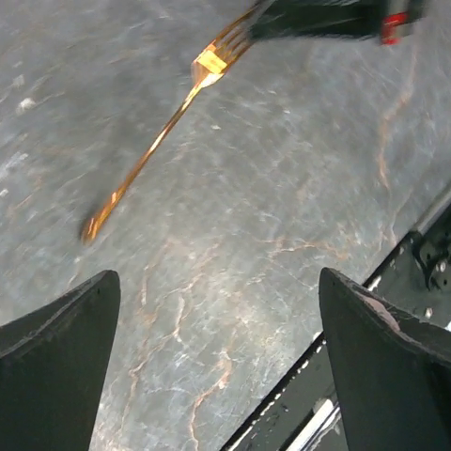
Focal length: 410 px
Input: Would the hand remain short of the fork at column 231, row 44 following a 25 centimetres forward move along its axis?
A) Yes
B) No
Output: B
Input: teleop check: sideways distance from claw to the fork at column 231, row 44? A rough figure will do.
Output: Right 1 centimetre.
